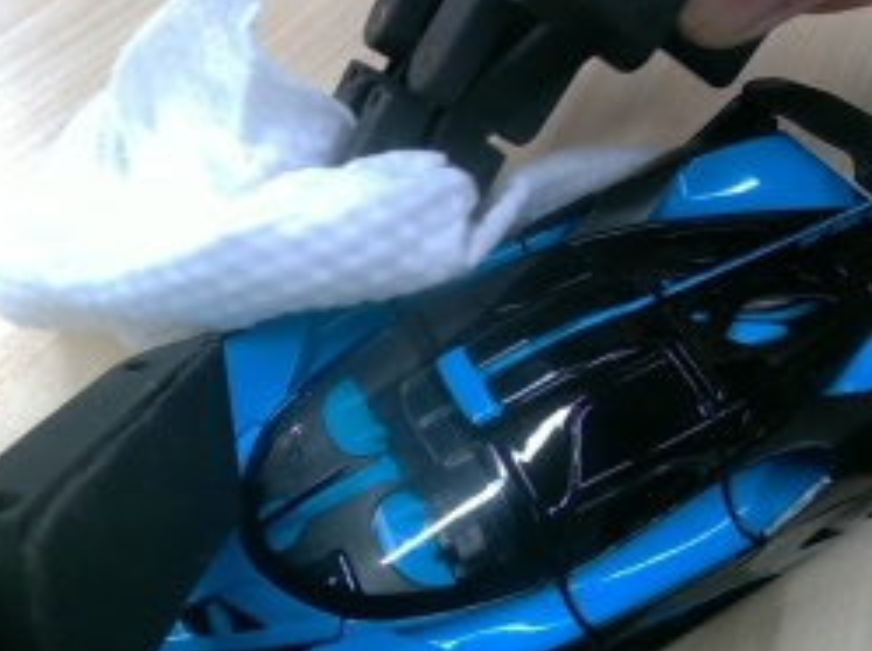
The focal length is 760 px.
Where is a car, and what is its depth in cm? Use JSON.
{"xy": [558, 442], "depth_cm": 9.2}
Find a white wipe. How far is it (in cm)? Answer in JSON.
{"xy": [187, 229], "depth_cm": 10.7}
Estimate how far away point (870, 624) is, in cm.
11.1
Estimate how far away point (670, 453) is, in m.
0.094
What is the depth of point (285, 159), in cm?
12.1
